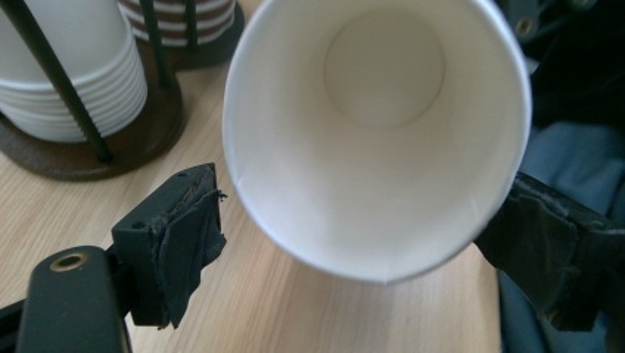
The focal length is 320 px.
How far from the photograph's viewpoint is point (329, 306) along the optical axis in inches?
7.30

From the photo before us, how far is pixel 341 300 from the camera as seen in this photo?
0.618 feet

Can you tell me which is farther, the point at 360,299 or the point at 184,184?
the point at 360,299

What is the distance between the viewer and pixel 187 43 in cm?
22.7

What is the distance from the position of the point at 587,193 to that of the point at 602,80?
0.402 feet

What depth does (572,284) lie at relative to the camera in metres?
0.07

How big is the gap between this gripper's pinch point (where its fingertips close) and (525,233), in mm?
55

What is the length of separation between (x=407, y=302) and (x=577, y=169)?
0.624 feet

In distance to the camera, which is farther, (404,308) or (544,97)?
(544,97)

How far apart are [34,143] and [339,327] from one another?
0.656 ft

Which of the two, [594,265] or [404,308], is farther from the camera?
[404,308]

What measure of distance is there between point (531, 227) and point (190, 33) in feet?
0.75

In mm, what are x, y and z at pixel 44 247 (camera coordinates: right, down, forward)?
(-139, 37, 165)

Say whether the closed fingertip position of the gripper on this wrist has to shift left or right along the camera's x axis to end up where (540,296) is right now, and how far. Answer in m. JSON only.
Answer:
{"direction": "right", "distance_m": 0.043}

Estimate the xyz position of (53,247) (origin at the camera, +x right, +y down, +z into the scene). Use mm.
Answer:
(-135, 37, 166)

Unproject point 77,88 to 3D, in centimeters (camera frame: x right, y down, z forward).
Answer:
(-11.3, -4.2, 15.3)

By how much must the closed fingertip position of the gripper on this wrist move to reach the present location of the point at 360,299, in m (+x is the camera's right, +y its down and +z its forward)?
(0.019, 0.072, 0.080)

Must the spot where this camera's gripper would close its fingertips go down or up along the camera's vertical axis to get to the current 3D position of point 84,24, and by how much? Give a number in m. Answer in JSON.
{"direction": "up", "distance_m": 0.069}

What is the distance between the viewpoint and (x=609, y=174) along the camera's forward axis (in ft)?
0.82

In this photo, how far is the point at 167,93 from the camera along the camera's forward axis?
213 mm

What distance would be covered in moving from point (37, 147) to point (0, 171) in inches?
0.97

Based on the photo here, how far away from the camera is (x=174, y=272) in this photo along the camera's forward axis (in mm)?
74

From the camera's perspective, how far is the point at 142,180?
19.4cm

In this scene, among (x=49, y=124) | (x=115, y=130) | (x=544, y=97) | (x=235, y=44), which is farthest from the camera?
(x=544, y=97)

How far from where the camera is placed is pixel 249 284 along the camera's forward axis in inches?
7.11

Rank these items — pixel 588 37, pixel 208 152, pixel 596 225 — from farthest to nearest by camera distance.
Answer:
1. pixel 588 37
2. pixel 208 152
3. pixel 596 225

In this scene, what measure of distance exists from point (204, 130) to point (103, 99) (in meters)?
0.06
